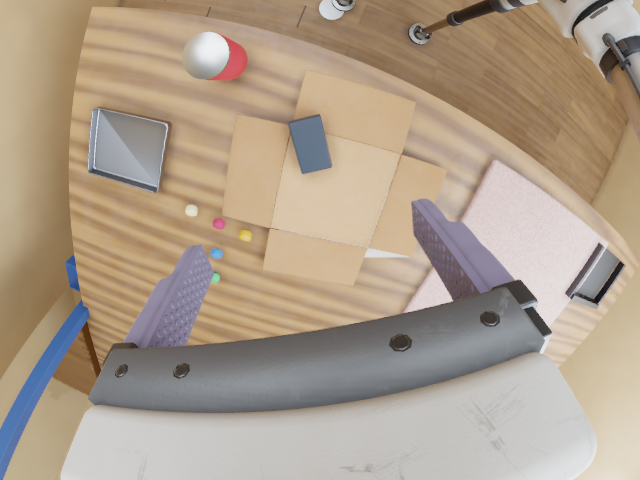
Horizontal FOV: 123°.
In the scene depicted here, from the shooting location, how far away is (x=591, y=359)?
3.718ft

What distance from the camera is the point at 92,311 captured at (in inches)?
27.37

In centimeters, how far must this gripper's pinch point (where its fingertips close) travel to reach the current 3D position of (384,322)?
9.4

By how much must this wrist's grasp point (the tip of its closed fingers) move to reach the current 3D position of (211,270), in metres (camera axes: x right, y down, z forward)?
(-0.053, 0.017, 0.003)

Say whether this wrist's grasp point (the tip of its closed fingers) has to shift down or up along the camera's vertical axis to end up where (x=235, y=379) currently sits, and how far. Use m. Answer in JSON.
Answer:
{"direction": "down", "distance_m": 0.030}

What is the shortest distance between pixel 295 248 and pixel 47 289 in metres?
1.36

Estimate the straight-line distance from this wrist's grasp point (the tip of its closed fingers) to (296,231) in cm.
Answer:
42.6

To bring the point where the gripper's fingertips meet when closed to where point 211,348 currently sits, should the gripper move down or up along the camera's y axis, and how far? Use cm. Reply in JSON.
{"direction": "down", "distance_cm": 2.7}

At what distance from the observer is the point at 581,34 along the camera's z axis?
0.15 meters

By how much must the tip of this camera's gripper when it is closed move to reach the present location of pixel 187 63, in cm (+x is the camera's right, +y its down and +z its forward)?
(-16.8, -23.3, 16.7)

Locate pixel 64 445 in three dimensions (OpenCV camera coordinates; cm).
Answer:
(-85.3, 68.6, 55.8)

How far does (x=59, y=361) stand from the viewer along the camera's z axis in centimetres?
53.4

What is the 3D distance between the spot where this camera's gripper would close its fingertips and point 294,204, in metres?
0.40

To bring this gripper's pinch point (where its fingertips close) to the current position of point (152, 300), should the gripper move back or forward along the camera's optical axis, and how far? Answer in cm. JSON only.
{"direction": "back", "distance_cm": 4.1}

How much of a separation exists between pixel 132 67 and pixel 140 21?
9.0 cm

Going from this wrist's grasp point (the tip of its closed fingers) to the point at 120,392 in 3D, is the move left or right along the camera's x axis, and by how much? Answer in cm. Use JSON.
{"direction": "left", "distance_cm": 4.3}

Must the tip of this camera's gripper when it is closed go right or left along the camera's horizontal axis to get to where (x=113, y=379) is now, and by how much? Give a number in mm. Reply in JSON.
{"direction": "left", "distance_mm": 48}

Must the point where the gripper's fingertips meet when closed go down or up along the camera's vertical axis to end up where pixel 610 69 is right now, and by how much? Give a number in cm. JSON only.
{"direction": "up", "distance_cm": 15.2}

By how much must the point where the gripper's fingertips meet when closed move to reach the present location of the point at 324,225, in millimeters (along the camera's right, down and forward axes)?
(16, -27, 420)
